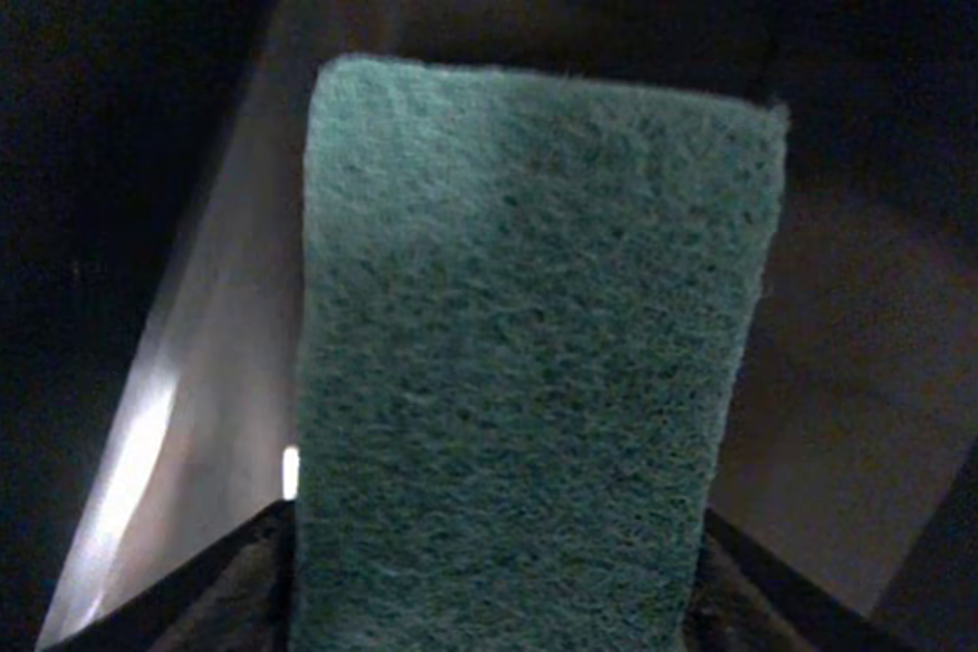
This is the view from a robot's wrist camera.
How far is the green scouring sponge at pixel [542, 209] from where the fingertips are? 5cm, roughly.
